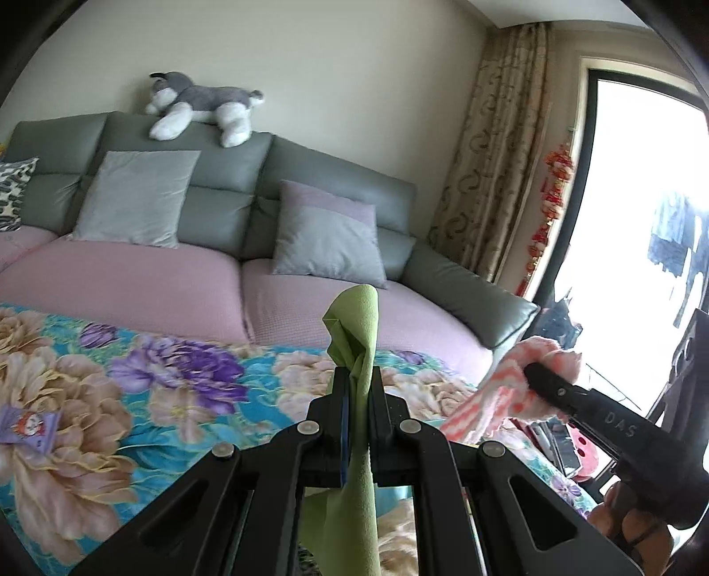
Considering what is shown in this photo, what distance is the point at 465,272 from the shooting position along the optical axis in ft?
3.70

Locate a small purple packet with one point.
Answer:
(30, 425)

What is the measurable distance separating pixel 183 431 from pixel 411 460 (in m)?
0.28

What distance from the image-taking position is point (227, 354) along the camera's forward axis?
0.39 meters

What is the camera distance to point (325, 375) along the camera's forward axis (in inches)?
16.92

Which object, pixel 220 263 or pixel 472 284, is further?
pixel 472 284

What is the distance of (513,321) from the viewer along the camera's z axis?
0.87 meters

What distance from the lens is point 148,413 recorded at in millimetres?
230

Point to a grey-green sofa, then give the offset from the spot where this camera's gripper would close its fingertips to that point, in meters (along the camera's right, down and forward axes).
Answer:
[231, 189], offset (-0.467, -0.475, 0.770)

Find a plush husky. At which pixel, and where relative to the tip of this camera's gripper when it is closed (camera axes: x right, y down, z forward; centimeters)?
(200,102), offset (-61.8, -85.2, 60.7)

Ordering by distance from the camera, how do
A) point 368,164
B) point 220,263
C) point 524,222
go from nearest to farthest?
point 220,263 → point 524,222 → point 368,164

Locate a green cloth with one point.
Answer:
(354, 328)

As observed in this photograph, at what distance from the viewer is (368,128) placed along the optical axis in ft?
4.14

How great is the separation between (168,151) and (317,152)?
638 millimetres

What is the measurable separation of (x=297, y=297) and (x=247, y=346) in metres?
0.27

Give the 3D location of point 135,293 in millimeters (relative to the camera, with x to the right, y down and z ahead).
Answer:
(-436, -22, 416)

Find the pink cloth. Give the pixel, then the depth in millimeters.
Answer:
(514,385), 158 millimeters

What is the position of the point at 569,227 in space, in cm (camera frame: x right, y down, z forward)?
(116.6, -42.0, 108.0)

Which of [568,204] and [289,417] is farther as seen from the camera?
[568,204]

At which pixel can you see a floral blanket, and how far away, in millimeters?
(132, 391), 242 millimeters

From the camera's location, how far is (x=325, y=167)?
3.484 ft

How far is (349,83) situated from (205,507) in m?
1.62

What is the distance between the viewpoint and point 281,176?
3.232 ft
